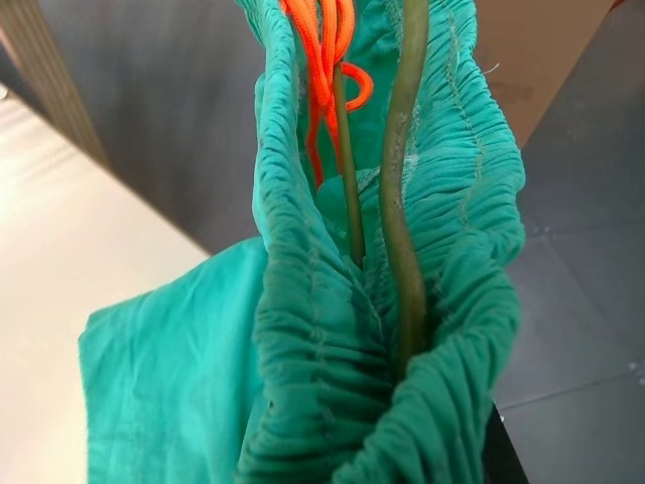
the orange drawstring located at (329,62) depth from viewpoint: 0.124m
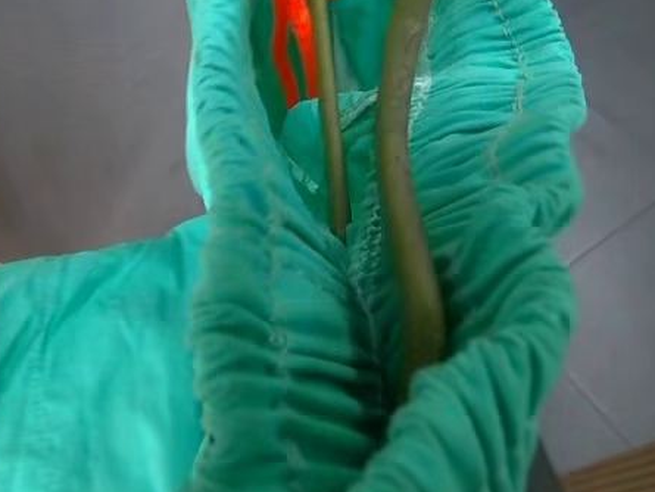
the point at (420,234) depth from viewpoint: 0.089m
